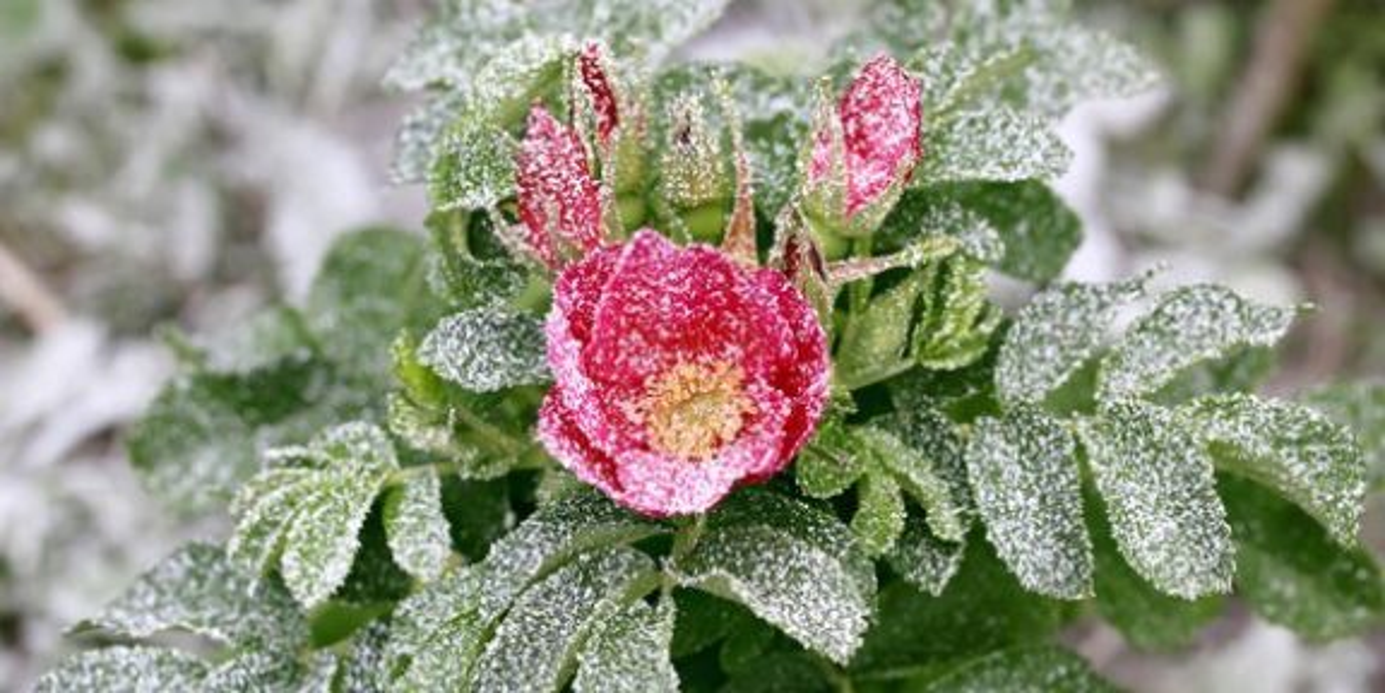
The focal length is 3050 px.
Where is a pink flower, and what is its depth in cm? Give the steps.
Location: (679, 374)
Edges: (554, 369), (825, 378)
Apparent size = √((825 − 554)² + (378 − 369)²) = 271 px
Actual size ≈ 5.2 cm
Depth = focal length × actual size ÷ apparent size = 3050 × 5.2 ÷ 271 = 58.5 cm
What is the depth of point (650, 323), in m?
0.585
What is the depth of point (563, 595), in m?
0.604
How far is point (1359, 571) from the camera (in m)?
0.705
